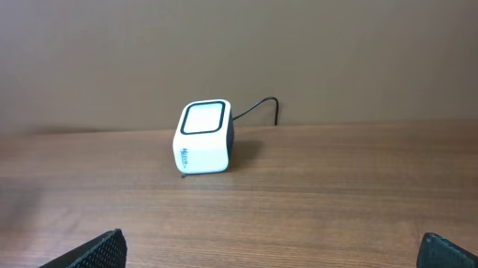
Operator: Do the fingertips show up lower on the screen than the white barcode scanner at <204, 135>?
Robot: Yes
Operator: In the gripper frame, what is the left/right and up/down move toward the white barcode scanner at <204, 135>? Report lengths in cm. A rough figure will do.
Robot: Left by 11 centimeters; down by 13 centimeters
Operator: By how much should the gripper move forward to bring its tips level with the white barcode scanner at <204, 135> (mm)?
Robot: Approx. 372 millimeters
